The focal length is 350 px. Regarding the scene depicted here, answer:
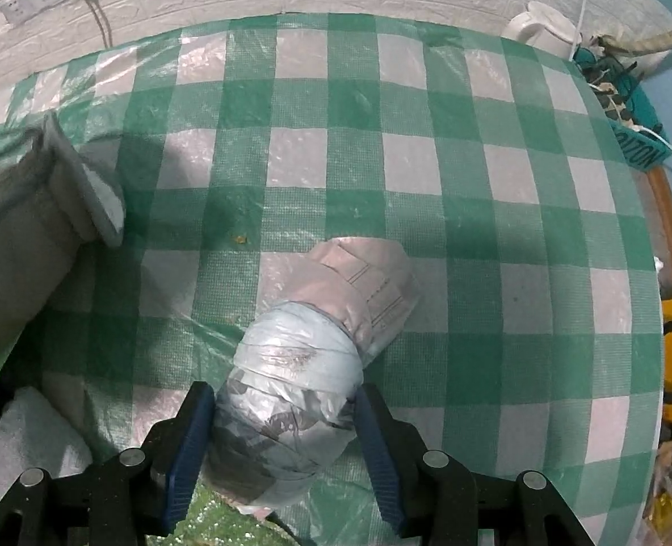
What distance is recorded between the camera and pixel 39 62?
156 millimetres

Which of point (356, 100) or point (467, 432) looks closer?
point (467, 432)

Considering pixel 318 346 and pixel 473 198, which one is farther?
pixel 473 198

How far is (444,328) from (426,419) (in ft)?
0.139

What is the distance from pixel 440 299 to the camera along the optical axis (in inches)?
6.30

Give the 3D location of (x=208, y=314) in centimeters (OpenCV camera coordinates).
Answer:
(-5.8, 1.9, 15.2)

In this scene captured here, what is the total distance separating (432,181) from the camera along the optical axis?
0.570 feet

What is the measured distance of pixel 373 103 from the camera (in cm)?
17.9

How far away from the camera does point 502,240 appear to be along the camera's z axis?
6.58 inches

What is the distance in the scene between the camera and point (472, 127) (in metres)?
0.180

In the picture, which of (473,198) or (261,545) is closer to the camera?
(261,545)

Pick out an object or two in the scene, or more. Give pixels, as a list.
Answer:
- white kettle [548, 28]

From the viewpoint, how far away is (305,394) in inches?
4.13

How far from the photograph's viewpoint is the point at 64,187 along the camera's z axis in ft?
0.344

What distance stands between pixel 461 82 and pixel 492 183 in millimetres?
68

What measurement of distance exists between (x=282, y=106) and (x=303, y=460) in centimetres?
16.9

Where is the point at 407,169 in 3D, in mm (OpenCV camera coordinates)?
(38, -54, 174)

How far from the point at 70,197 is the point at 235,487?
127 millimetres
